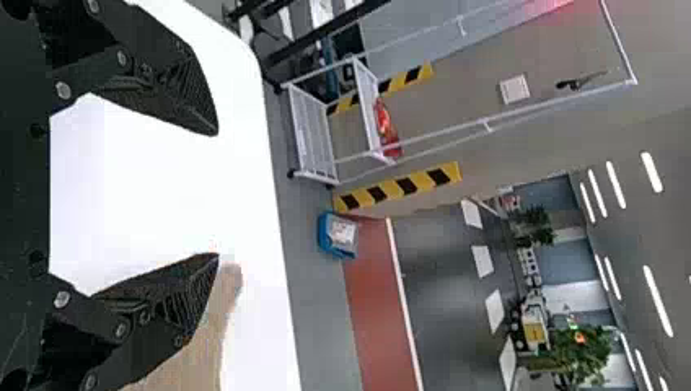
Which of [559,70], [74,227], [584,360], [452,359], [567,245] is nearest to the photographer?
[74,227]

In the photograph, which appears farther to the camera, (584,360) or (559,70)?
(584,360)

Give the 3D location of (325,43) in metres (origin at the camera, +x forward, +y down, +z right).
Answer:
(2.486, -1.066, -0.145)

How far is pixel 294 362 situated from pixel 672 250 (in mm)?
6668

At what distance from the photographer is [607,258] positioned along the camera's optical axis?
10.186 m

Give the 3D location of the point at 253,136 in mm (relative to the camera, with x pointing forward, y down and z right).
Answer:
(465, -76, -122)

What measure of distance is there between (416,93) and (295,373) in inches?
74.10

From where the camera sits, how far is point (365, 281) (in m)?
2.390

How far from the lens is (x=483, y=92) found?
73.36 inches

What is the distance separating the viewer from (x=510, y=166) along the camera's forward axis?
1.889 metres

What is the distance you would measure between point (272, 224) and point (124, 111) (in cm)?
20.5

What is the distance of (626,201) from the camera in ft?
21.628

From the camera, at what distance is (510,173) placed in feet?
6.655

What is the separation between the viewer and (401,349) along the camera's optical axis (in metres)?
2.616

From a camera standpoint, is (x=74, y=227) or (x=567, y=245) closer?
(x=74, y=227)

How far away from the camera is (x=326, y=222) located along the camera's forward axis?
199.8 centimetres

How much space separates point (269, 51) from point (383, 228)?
159.4 cm

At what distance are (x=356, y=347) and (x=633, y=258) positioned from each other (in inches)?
312.90

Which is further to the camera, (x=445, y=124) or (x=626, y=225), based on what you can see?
(x=626, y=225)

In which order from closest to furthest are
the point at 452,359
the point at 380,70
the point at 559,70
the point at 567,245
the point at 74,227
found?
the point at 74,227 → the point at 559,70 → the point at 380,70 → the point at 452,359 → the point at 567,245

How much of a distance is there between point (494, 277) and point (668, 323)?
2903 millimetres

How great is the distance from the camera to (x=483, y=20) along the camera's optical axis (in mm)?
1799

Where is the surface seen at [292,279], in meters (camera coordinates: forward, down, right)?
(1.715, 0.416, -0.258)
